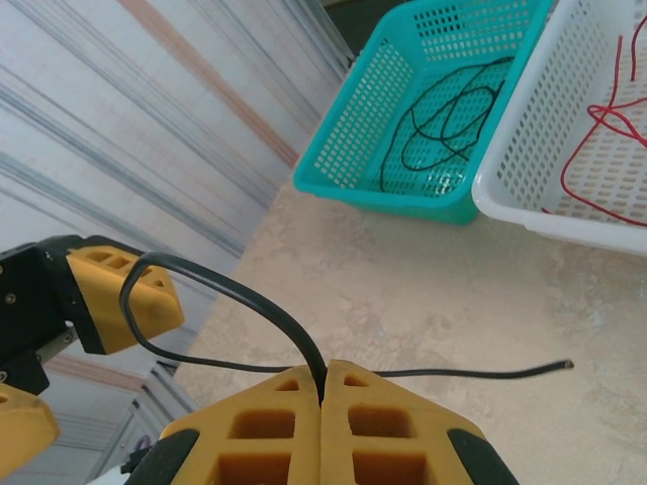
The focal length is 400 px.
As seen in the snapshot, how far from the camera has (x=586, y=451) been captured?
32.3 centimetres

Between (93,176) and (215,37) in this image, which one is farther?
(215,37)

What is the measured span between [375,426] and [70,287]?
188mm

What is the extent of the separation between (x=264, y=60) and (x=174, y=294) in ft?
2.252

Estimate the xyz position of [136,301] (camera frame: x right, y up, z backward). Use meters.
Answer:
(-0.086, -0.029, -0.186)

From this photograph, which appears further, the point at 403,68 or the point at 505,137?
the point at 403,68

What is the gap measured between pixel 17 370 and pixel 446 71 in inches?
25.95

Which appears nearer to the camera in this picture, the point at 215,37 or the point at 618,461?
the point at 618,461

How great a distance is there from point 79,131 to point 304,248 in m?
0.374

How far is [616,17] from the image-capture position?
1.517 feet

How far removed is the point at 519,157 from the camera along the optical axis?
1.333 ft

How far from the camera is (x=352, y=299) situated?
1.759 feet

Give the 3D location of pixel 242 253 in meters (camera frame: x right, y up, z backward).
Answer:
(-0.160, -0.026, -0.808)

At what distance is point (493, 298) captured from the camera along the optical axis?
427mm

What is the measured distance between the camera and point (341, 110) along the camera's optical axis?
1.948 feet

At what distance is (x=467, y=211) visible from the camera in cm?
45.7

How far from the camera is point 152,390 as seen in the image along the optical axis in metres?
0.691
